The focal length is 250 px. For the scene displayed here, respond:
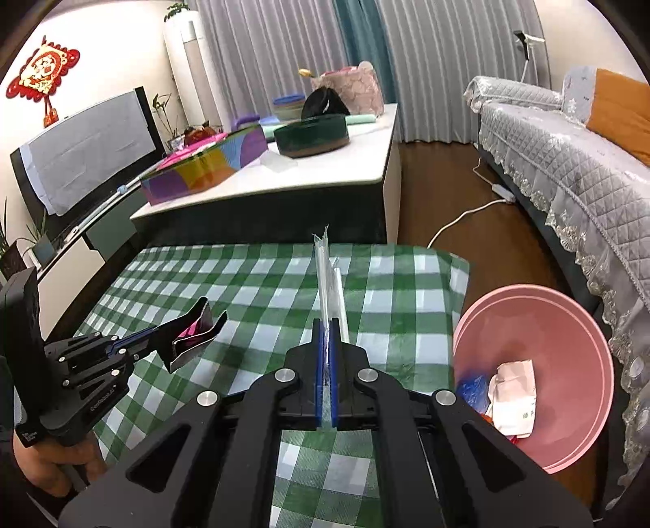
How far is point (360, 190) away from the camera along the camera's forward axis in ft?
0.96

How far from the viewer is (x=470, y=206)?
3.080 ft

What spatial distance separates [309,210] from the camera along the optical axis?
1.090ft

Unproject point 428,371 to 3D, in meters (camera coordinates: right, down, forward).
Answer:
(0.091, 0.092, 0.192)

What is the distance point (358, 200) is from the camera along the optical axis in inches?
11.96

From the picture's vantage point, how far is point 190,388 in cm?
22.3

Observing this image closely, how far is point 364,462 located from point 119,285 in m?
0.60

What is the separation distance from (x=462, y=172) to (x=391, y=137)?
1.08 metres

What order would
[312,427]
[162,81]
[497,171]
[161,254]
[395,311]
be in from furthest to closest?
[162,81], [497,171], [161,254], [395,311], [312,427]

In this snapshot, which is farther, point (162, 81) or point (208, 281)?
point (162, 81)

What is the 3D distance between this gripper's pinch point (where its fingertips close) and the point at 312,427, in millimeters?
64

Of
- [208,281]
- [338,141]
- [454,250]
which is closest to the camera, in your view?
[208,281]

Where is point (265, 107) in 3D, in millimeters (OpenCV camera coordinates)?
(-537, -1457, 1896)

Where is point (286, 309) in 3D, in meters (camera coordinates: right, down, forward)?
(-0.045, 0.050, 0.289)

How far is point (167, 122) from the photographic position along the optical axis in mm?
1440

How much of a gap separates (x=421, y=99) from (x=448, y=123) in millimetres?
295

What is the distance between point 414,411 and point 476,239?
886 millimetres

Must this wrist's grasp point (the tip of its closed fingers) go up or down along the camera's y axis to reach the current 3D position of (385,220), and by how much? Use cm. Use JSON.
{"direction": "up", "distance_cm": 9.8}

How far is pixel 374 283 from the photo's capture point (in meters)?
0.29

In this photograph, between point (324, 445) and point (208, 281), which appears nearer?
point (324, 445)

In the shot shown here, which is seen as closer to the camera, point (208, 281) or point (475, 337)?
point (475, 337)

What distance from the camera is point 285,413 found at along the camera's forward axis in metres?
0.07

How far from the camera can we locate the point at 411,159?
1506 millimetres

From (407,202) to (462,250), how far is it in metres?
0.40

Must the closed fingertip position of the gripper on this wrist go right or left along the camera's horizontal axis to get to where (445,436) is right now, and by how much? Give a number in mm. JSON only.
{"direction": "right", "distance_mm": 32}

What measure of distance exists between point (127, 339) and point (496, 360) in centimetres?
50.4

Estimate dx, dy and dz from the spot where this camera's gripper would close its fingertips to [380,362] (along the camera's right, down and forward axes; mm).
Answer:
(50, 51, 83)
